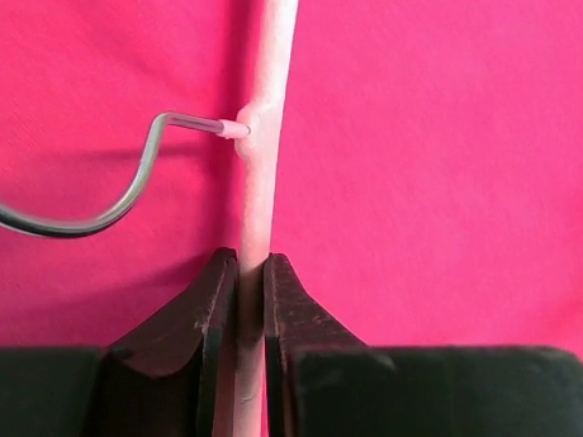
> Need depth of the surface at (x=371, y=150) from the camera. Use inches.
6.5
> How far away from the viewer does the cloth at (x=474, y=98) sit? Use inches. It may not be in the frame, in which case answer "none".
7.2
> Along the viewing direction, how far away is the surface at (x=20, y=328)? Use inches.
5.1
